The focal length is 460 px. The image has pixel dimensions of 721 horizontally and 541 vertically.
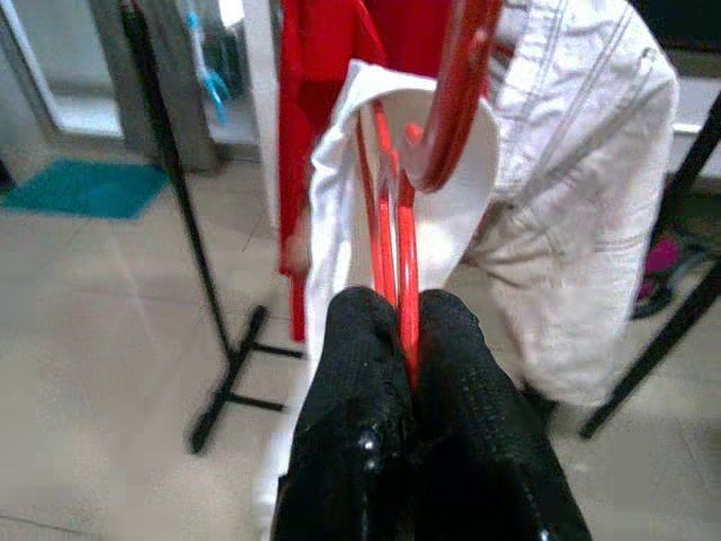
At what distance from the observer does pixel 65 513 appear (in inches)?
31.39

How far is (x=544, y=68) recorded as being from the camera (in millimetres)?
404

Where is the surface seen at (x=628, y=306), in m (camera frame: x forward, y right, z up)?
(0.452, 0.270, -0.043)

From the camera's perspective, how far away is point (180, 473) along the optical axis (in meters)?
0.83

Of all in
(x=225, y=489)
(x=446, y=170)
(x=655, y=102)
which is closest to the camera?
(x=446, y=170)

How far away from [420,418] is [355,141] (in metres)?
0.10

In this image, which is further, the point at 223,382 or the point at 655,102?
the point at 223,382

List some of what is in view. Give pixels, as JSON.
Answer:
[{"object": "red hanger", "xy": [394, 225]}]

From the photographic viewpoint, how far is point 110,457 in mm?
862

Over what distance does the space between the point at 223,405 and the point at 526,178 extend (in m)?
0.74

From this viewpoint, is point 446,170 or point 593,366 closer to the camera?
point 446,170

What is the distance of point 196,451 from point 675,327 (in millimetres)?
826

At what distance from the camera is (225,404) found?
0.94 meters

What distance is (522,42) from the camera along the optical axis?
1.337ft

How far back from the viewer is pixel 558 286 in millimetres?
490

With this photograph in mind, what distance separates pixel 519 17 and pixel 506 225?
0.22 meters

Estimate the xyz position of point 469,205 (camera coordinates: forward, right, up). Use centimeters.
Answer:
(15.8, 3.9, 2.0)

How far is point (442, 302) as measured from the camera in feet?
0.29
